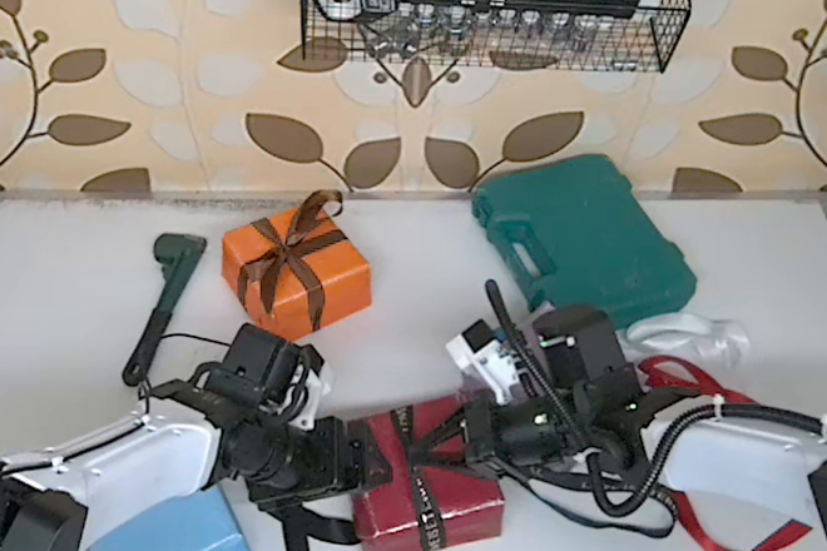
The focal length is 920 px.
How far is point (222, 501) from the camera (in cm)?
88.2
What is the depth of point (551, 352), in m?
0.777
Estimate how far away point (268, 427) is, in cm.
78.4
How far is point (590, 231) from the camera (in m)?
1.134
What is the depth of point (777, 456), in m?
0.571
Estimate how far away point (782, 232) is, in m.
1.193
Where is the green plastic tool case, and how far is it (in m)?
(574, 231), 1.132 m
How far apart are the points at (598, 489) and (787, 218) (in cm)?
67.5
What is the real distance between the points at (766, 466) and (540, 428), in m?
0.239
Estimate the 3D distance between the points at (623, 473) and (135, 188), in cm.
79.6
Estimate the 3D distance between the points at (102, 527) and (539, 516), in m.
0.524
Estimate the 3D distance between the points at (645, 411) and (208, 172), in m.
0.717
